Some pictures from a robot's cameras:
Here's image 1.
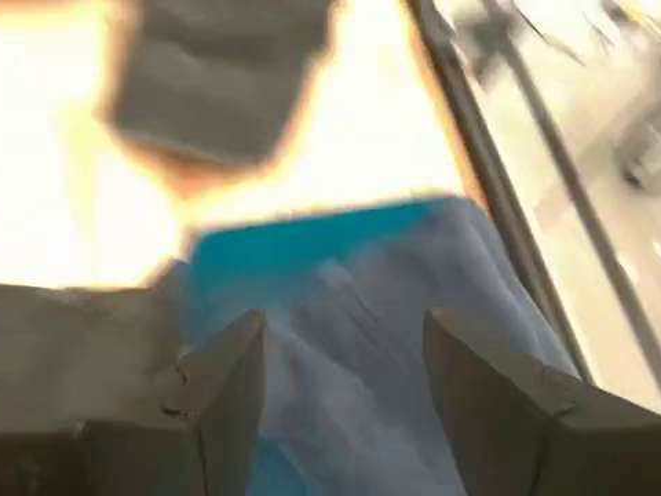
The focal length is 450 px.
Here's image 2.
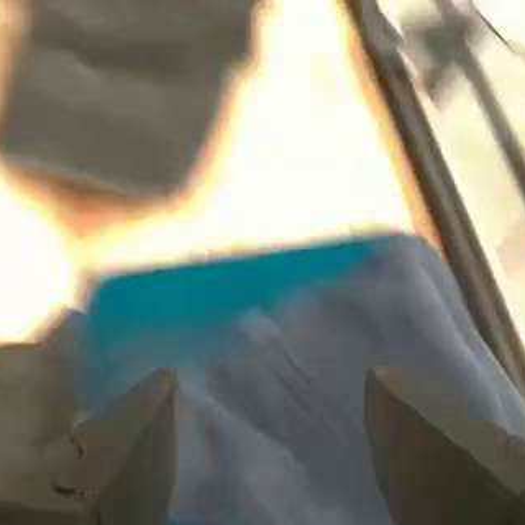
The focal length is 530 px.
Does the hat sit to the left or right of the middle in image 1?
left
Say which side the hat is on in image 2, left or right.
left
